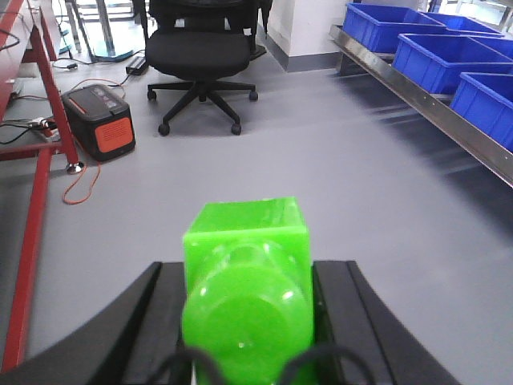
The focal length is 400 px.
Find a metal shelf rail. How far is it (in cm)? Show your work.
Pixel: (418, 91)
Edges: (418, 112), (432, 94)
Apparent size = √((432 − 418)² + (112 − 94)²) = 23 px
Physical size ≈ 10.0 cm
Depth = focal length × physical size / apparent size = 400 × 10.0 / 23 = 173.9 cm
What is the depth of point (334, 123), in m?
2.250
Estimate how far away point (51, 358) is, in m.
0.075
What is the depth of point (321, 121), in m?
2.262
